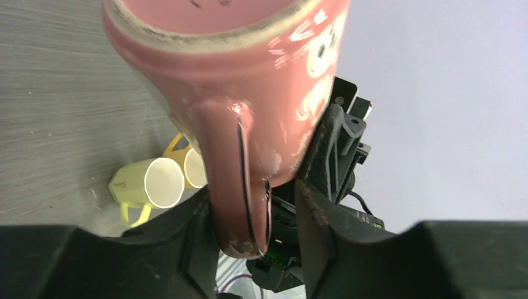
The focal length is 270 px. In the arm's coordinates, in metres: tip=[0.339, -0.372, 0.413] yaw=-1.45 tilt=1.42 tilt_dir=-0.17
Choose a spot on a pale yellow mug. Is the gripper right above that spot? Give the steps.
Pale yellow mug: at (146, 189)
Where the gripper would land: (259, 183)
Error right in the picture ≈ 0.140 m, after correcting for the viewing angle (in raw pixels, the point is left of the landing spot)
Error up in the picture ≈ 0.056 m, after correcting for the viewing angle (in raw pixels, the point is below the landing spot)
Picture right, in the arm's axes = (cos(yaw), sin(yaw)) = (cos(-1.45), sin(-1.45)) = (0.121, -0.993)
Picture up, in the arm's axes = (-sin(yaw), cos(yaw)) = (0.993, 0.121)
Move = error right * picture right + error up * picture up = 0.140 * (0.121, -0.993) + 0.056 * (0.993, 0.121) = (0.073, -0.132) m
Goal = tip + move = (0.339, -0.372) + (0.073, -0.132) = (0.412, -0.504) m
Distance to move = sqrt(0.073^2 + (-0.132)^2) = 0.151 m
Lined up (within 0.02 m)? 0.151 >= 0.02, so no
